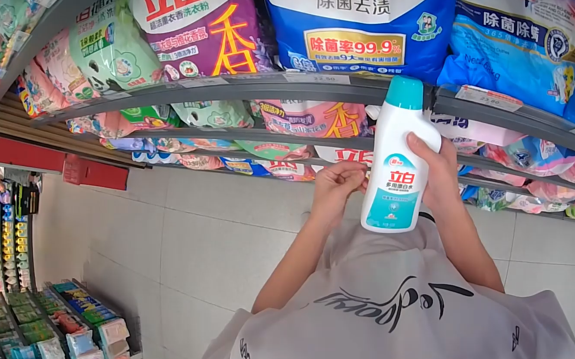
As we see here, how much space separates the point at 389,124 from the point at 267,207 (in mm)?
1377

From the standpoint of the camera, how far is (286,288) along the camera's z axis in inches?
17.22

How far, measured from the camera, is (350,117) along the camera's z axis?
582 millimetres

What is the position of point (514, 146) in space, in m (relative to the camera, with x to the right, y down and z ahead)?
(0.517, -0.091, 0.444)

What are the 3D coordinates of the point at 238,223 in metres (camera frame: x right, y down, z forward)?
(-0.342, 0.294, 1.785)

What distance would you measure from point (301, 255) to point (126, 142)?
1239 mm

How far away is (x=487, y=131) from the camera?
1.241ft

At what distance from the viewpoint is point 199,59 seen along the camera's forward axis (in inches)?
15.25

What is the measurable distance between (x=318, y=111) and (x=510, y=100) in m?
0.382

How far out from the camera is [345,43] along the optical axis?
0.280 m

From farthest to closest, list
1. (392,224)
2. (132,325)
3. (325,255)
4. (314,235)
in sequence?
1. (132,325)
2. (325,255)
3. (314,235)
4. (392,224)

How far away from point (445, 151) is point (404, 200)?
0.097 metres

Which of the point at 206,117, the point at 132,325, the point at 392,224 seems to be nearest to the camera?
the point at 392,224

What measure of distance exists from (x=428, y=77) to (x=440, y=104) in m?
0.062

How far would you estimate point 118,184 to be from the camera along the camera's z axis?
2126mm

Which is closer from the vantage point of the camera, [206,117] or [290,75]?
[290,75]

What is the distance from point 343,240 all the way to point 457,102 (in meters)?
0.373

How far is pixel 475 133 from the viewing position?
389 mm

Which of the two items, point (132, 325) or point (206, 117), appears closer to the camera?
point (206, 117)

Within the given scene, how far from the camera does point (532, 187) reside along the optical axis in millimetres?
733

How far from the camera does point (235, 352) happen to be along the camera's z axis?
23.2 cm

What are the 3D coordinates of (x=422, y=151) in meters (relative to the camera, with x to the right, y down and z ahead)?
(0.172, -0.039, 0.309)
